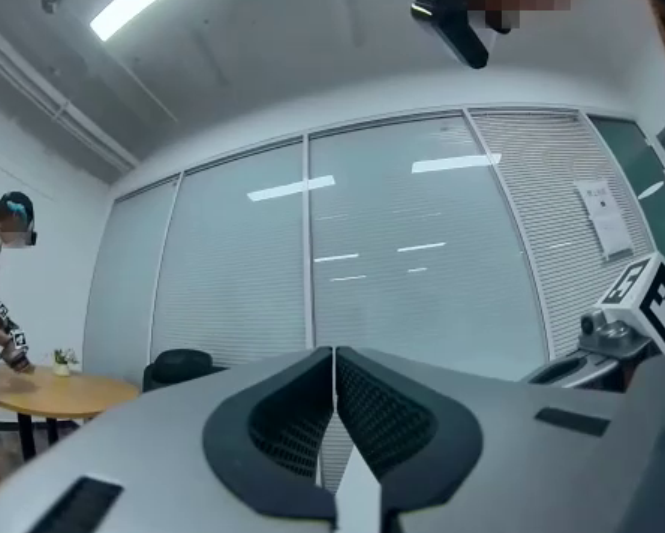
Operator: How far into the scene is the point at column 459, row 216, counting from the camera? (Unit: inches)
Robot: around 40.5 inches
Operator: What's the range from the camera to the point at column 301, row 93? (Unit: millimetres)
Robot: around 1516 millimetres
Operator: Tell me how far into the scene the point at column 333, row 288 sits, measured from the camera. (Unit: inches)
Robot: around 42.8 inches
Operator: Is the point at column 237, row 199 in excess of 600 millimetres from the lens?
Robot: yes
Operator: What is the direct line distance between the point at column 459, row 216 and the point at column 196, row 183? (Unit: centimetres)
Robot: around 178.6 centimetres
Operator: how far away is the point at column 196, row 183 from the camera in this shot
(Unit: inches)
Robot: around 59.3 inches
